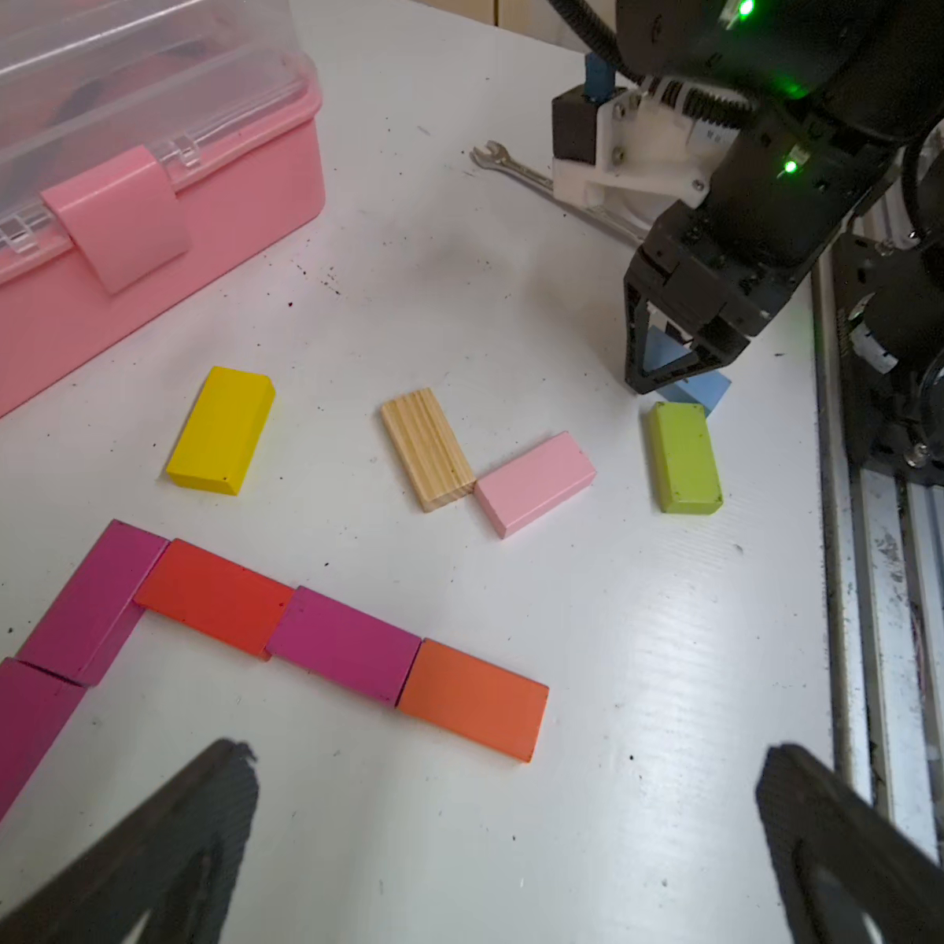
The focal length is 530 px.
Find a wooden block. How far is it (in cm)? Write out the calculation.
Location: (415, 421)
Opposite edges: (405, 396), (451, 500)
Apparent size = sqrt((451 - 405)**2 + (500 - 396)**2) = 114 px
True size ~ 6.0 cm
Depth = focal length * true size / apparent size = 530 * 6.0 / 114 = 27.9 cm
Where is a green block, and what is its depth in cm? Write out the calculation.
Location: (688, 489)
Opposite edges: (676, 404), (692, 513)
Apparent size = sqrt((692 - 676)**2 + (513 - 404)**2) = 110 px
True size ~ 6.0 cm
Depth = focal length * true size / apparent size = 530 * 6.0 / 110 = 28.9 cm
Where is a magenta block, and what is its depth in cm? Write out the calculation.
Location: (342, 643)
Opposite edges: (282, 617), (407, 673)
Apparent size = sqrt((407 - 282)**2 + (673 - 617)**2) = 137 px
True size ~ 5.9 cm
Depth = focal length * true size / apparent size = 530 * 5.9 / 137 = 22.8 cm
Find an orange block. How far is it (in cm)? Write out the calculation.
Location: (468, 696)
Opposite edges: (410, 673), (540, 726)
Apparent size = sqrt((540 - 410)**2 + (726 - 673)**2) = 140 px
True size ~ 5.9 cm
Depth = focal length * true size / apparent size = 530 * 5.9 / 140 = 22.3 cm
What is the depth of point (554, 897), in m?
0.21
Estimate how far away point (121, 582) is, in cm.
22.5
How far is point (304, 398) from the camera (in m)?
0.29
